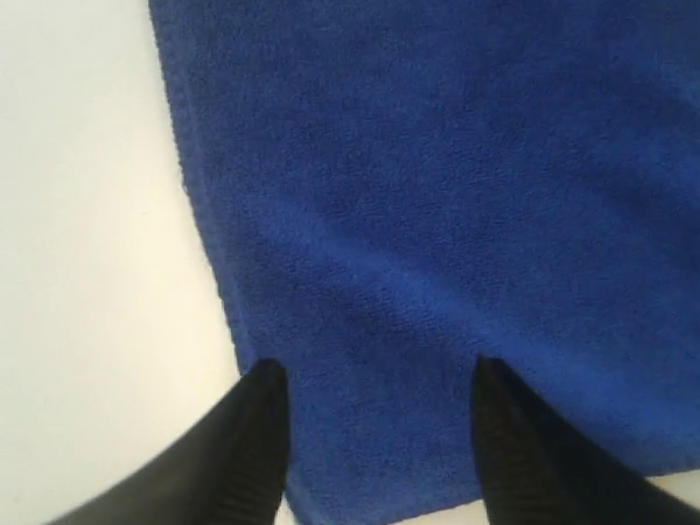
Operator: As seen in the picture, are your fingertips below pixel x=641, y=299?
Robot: yes
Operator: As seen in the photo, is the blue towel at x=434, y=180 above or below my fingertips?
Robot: above
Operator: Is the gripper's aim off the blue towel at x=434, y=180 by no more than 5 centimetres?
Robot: yes
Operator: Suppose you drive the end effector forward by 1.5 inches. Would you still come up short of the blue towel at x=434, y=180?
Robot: yes
